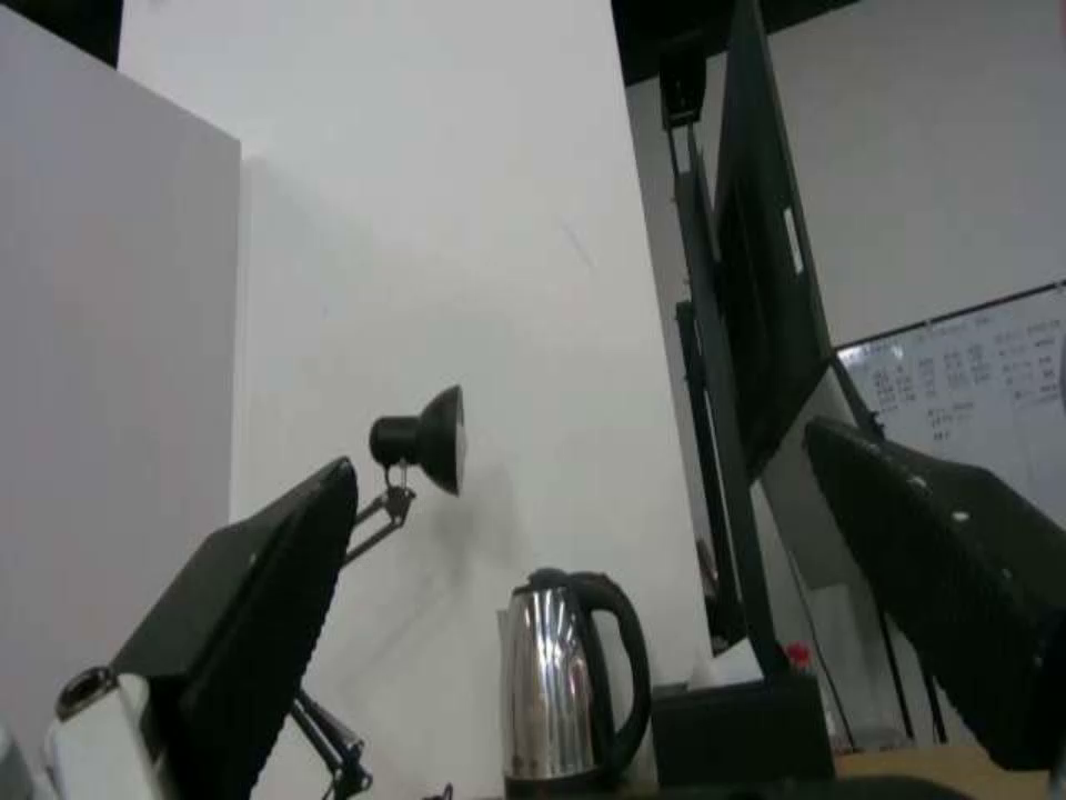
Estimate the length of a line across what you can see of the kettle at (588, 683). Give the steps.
Physical size ≈ 20.1 cm
Opposite edges: (501, 683), (649, 683)
Size in the image = 649 − 501 = 148 px
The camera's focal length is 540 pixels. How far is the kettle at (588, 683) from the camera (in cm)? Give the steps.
Distance = focal length × physical size ÷ size in the image = 540 × 20.1 ÷ 148 = 73.3 cm
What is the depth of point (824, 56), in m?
2.681
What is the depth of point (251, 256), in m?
1.105
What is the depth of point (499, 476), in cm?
92.6
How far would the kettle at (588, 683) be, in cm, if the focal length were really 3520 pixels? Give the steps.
Distance = focal length × physical size ÷ size in the image = 3520 × 20.1 ÷ 148 = 478.1 cm
